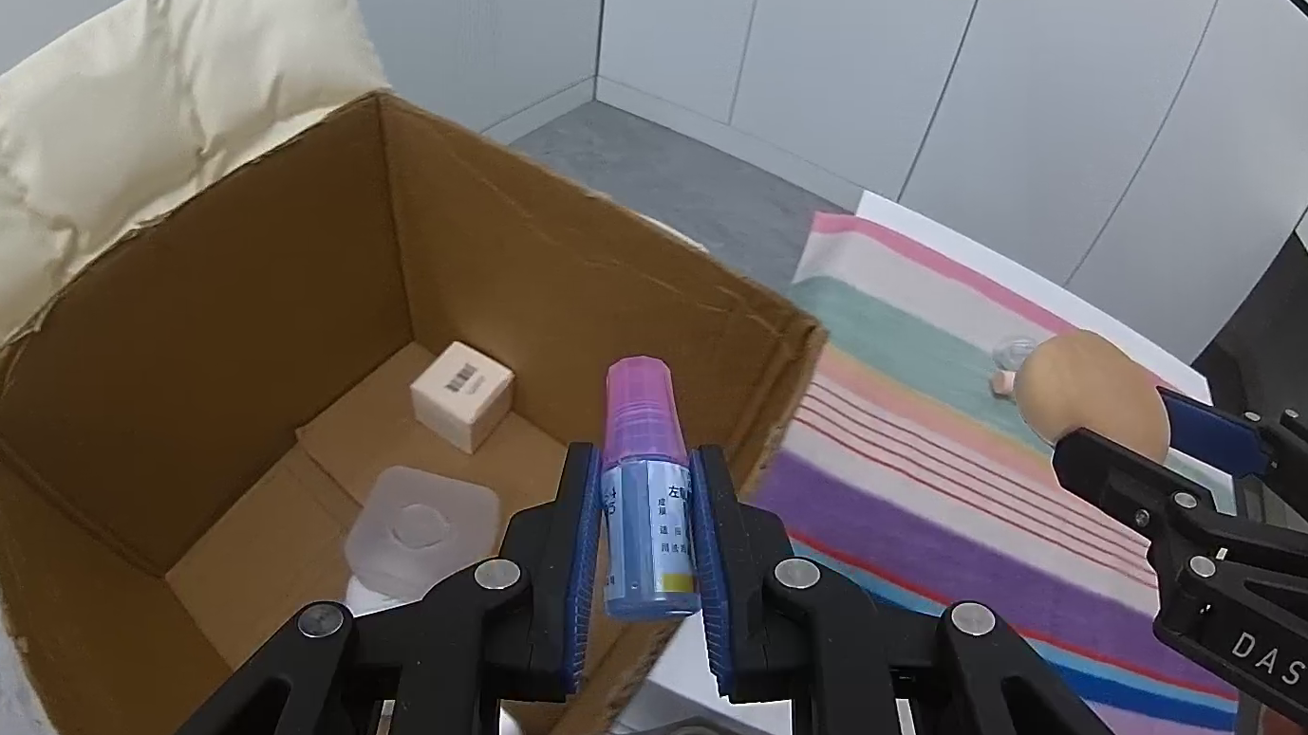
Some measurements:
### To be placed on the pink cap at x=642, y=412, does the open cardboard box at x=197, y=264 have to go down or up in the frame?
Down.

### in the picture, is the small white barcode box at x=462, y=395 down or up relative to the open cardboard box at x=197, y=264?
Down.

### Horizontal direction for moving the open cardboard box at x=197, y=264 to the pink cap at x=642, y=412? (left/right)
Right.

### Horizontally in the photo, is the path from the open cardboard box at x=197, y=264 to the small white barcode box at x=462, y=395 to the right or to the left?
Right.

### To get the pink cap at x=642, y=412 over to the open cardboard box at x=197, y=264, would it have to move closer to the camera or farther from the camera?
Farther.

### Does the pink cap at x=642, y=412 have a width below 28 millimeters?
Yes.

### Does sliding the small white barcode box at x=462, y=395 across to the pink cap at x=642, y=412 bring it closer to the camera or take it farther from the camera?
Closer.

